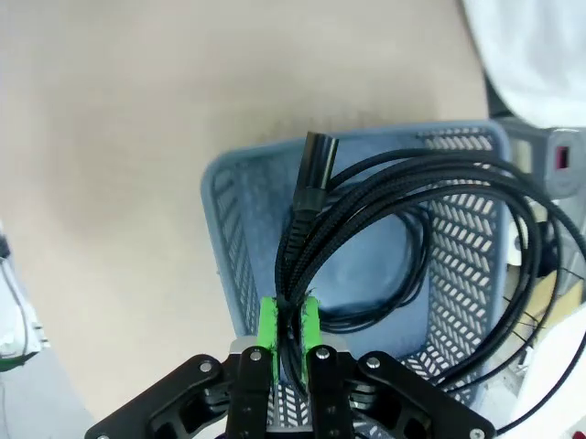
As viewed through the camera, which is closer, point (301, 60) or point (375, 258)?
point (301, 60)

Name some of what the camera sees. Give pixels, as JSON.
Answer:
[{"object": "basket", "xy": [224, 205]}]

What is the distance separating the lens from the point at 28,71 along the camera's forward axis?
250mm

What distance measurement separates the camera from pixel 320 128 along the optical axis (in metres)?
0.31

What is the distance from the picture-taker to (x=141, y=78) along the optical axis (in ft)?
0.91

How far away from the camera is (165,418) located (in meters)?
0.08

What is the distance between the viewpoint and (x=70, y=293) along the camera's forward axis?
1.065 ft

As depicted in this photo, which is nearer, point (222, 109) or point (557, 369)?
point (222, 109)

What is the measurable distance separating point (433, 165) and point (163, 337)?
0.34 metres

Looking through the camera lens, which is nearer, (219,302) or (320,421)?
(320,421)

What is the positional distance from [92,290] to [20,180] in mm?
155

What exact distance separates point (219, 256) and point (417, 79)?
0.27 metres

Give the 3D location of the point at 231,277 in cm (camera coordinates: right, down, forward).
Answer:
(-4.0, 3.3, 21.1)

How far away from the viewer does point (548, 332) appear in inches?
18.61

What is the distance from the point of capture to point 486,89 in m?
0.32

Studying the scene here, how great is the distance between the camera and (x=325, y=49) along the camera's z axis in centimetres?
29.2

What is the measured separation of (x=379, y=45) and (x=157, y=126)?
9.36 inches

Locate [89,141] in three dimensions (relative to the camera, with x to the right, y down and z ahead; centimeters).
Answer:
(-20.8, -8.8, 28.5)
